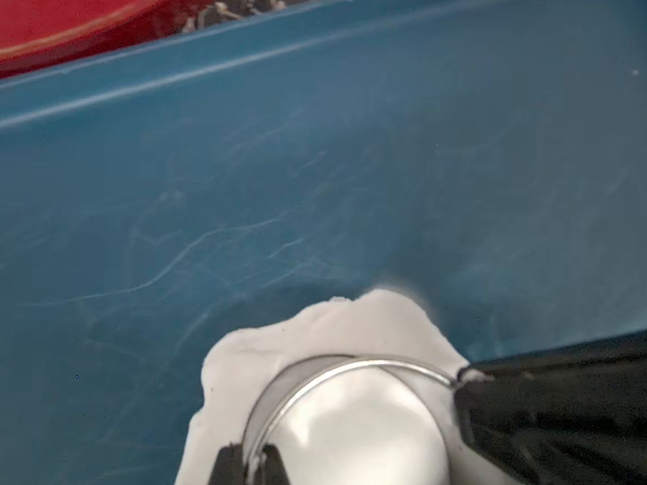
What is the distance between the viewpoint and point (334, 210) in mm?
130

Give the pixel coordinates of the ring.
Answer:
[364,478]

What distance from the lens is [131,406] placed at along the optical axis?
10.5 centimetres

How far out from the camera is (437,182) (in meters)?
0.14

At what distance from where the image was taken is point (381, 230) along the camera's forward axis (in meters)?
0.13

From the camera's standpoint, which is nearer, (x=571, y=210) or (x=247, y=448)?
(x=247, y=448)

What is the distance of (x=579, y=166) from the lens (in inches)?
6.05

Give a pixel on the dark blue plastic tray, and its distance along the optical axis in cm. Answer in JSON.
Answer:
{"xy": [133, 191], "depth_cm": 11.5}

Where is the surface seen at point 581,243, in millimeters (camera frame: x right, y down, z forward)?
(87, 1, 148)

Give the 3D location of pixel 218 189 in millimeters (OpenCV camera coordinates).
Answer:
(-36, -17, 122)

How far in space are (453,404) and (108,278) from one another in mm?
109

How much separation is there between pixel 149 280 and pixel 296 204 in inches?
2.13

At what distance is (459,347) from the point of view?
132 mm

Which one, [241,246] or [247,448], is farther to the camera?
[241,246]

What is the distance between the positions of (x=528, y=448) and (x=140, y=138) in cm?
13.4

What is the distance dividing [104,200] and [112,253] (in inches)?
0.67

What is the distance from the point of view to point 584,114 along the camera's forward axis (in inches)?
6.22

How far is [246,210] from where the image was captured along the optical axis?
0.404ft

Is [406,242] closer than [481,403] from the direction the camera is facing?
No

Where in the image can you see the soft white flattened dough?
(386, 323)
